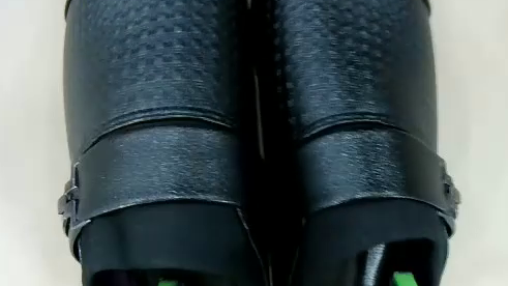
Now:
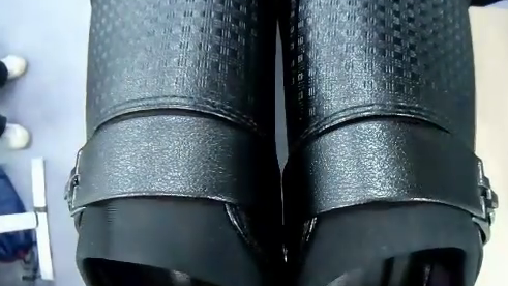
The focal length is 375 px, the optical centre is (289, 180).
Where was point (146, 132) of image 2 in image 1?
moved
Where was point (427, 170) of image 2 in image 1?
moved
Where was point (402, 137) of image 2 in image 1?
moved
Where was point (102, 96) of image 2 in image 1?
moved
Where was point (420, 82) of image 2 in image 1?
moved
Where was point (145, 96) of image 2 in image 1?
moved
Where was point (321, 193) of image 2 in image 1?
moved
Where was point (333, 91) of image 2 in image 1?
moved
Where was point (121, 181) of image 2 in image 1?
moved
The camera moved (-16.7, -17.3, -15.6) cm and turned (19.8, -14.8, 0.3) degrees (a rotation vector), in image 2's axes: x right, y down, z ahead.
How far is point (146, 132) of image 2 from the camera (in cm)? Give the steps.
In image 1: it moved, so can't triangulate
Depth ≈ 10.2 cm
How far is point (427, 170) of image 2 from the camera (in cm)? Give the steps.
In image 1: it moved, so can't triangulate
Depth ≈ 10.5 cm
